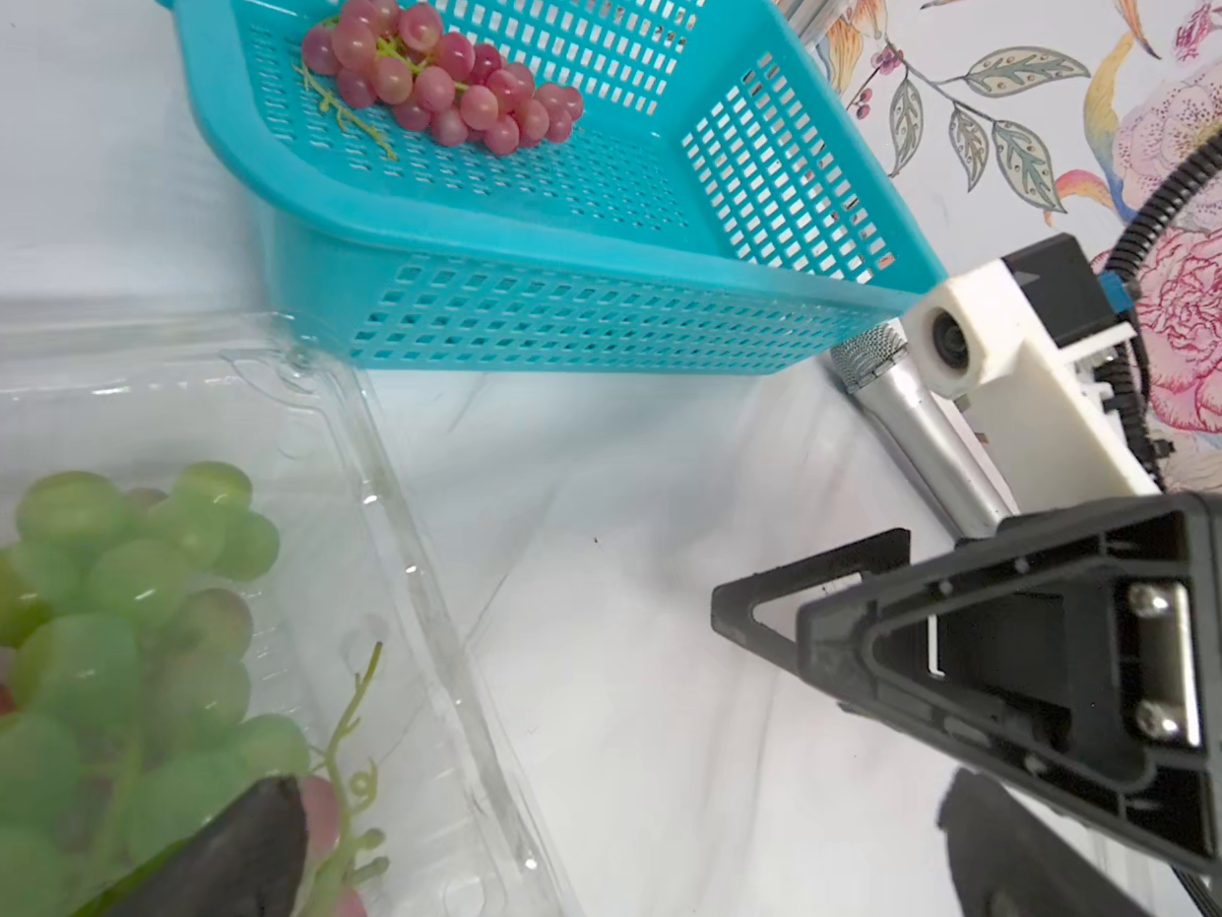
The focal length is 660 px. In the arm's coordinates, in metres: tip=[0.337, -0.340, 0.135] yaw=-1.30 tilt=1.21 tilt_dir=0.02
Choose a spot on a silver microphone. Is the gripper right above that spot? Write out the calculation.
Silver microphone: pixel (934, 445)
Spot straight below the gripper: (375, 899)
Error right in the image ≈ 0.292 m
Error up in the image ≈ 0.243 m
Image right, in the arm's axes = (cos(yaw), sin(yaw)) = (cos(-1.30), sin(-1.30)) = (0.267, -0.964)
Image up, in the arm's axes = (-sin(yaw), cos(yaw)) = (0.964, 0.267)
Move = error right · image right + error up · image up = 0.292 · (0.267, -0.964) + 0.243 · (0.964, 0.267) = (0.312, -0.217) m
Target = tip + move = (0.337, -0.340) + (0.312, -0.217) = (0.649, -0.557) m
Length of the move = √(0.312² + (-0.217)²) = 0.380 m
Lined up (within 0.02 m)? 0.380 ≥ 0.02, so no
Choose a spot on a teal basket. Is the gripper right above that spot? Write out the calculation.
Teal basket: pixel (764, 244)
Spot straight below the gripper: (375, 899)
Error right in the image ≈ 0.154 m
Error up in the image ≈ 0.332 m
Image right, in the arm's axes = (cos(yaw), sin(yaw)) = (cos(-1.30), sin(-1.30)) = (0.267, -0.964)
Image up, in the arm's axes = (-sin(yaw), cos(yaw)) = (0.964, 0.267)
Move = error right · image right + error up · image up = 0.154 · (0.267, -0.964) + 0.332 · (0.964, 0.267) = (0.361, -0.060) m
Target = tip + move = (0.337, -0.340) + (0.361, -0.060) = (0.698, -0.400) m
Length of the move = √(0.361² + (-0.060)²) = 0.366 m
Lined up (within 0.02 m)? 0.366 ≥ 0.02, so no
